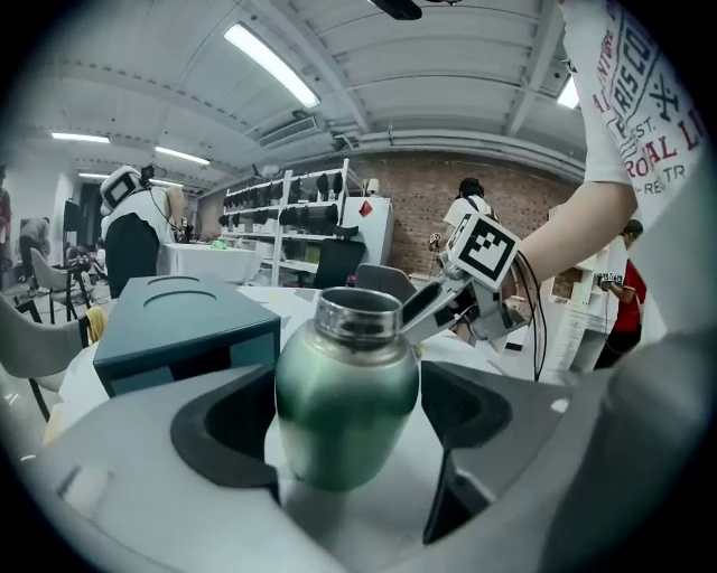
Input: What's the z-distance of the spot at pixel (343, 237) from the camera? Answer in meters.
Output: 1.908
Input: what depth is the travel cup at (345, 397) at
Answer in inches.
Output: 2.4
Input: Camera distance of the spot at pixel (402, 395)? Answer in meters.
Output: 0.065
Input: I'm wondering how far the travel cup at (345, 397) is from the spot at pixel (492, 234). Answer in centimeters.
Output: 20.0
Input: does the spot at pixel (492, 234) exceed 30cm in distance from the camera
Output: no
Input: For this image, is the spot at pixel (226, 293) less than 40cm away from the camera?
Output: yes
